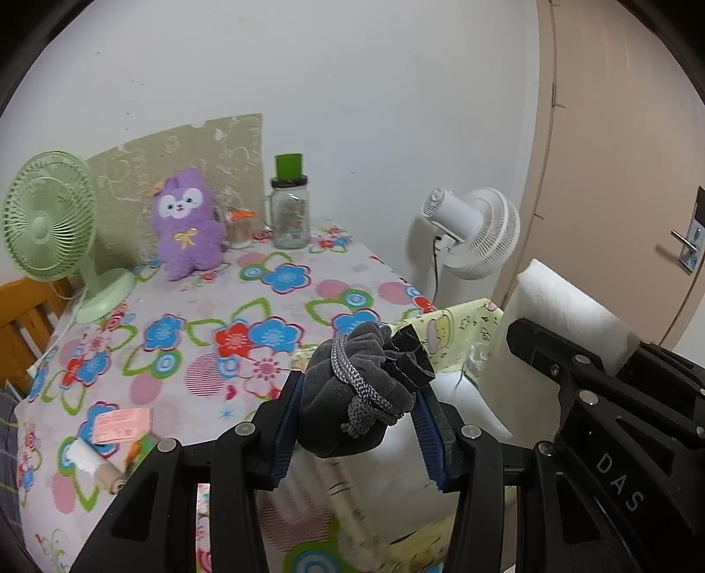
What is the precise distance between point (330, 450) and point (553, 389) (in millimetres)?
114

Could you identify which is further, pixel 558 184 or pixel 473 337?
pixel 558 184

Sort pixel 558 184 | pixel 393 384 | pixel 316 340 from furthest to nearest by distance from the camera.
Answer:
pixel 558 184, pixel 316 340, pixel 393 384

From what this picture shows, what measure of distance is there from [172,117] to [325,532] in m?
0.693

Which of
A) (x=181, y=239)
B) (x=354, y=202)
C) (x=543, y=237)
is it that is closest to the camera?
(x=181, y=239)

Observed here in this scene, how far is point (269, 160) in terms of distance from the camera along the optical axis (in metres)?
0.524

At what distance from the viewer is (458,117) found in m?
0.654

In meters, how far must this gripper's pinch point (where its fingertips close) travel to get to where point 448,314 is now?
0.133

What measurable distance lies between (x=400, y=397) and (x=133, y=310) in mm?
478

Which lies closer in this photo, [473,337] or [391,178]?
[473,337]

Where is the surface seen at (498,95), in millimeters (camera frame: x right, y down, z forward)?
(516, -764, 646)

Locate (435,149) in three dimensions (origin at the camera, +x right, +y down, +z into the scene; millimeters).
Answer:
(243, -481, 695)

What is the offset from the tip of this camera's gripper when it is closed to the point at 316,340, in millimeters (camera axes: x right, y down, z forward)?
(-47, 6, 201)

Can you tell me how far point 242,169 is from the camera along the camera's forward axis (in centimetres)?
50.4

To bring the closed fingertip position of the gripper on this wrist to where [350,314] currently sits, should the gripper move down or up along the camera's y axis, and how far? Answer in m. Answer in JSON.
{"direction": "up", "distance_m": 0.026}

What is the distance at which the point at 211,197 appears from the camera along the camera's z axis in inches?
17.87

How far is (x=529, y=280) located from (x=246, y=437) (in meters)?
0.133

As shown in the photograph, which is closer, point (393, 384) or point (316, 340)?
point (393, 384)

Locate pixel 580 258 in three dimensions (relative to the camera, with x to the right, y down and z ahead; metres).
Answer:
(0.874, -0.190, 0.767)

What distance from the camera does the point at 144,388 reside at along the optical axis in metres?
0.246

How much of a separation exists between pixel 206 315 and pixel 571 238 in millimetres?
1186

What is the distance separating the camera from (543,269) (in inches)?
4.28

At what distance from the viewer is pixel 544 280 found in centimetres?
10.4

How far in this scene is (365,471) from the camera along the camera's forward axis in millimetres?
200

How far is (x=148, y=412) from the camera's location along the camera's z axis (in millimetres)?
221

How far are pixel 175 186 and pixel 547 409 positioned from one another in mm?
625

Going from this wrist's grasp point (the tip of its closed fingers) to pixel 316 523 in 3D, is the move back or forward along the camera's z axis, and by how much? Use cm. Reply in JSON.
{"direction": "forward", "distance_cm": 3.5}
